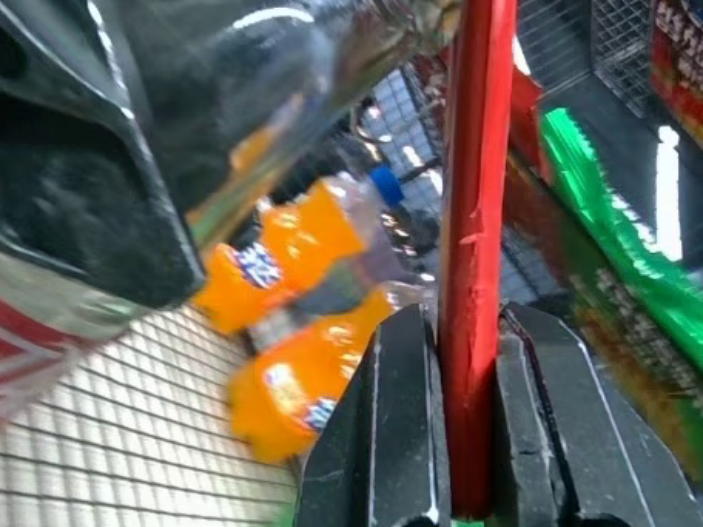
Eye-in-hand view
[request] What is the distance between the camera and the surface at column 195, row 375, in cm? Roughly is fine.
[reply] I'd say 35 cm.
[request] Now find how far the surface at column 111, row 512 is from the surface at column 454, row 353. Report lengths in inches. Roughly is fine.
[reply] Just about 8 in.
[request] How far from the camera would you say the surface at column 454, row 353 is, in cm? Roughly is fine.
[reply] That's 7 cm.
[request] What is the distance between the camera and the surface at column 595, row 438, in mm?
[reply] It's roughly 64 mm from the lens.
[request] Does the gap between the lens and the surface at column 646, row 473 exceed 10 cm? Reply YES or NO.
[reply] NO
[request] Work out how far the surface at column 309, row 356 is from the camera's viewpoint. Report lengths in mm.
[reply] The camera is 362 mm from the surface at column 309, row 356.
